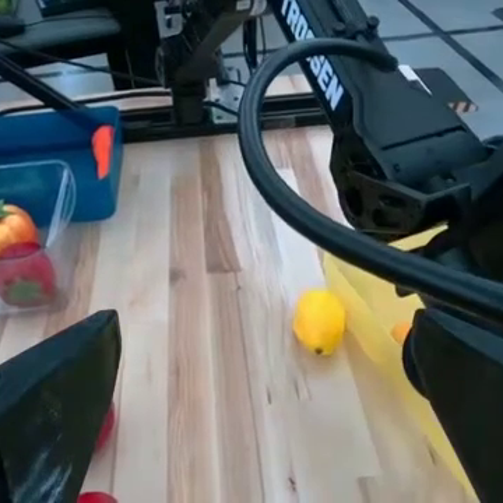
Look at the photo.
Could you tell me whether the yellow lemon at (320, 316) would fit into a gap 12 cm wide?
Yes.
